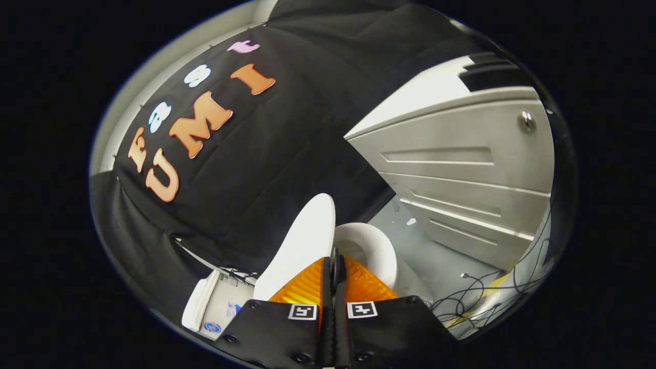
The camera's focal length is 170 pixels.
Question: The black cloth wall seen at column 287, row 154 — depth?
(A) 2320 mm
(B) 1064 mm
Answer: B

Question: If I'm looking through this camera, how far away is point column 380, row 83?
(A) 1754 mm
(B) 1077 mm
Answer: B

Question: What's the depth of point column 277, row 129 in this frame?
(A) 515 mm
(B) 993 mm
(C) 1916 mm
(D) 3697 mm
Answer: B

